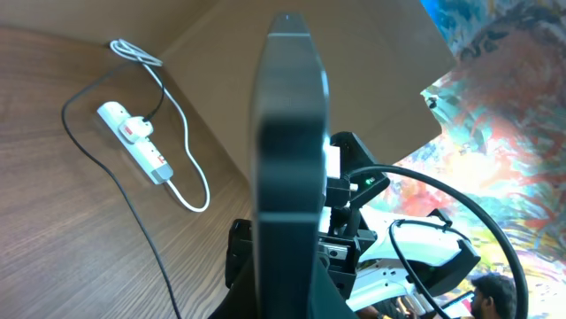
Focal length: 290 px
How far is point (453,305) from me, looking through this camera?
2.34 meters
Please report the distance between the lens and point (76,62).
0.63 meters
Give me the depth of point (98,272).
0.41 meters
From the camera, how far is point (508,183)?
2.34 meters
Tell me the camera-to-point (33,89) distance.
0.50 meters
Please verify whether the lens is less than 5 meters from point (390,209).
yes
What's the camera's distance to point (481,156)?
2.34 meters
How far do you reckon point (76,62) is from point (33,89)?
0.16 meters
